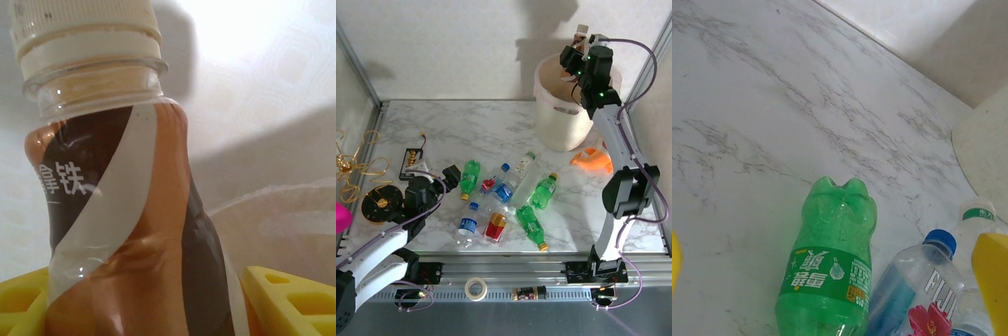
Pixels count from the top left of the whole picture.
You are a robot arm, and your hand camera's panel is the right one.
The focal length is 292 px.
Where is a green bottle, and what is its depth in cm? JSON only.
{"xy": [828, 276], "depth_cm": 17.8}
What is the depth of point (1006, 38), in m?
0.531
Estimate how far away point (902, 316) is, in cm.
20.2
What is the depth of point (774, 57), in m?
0.349
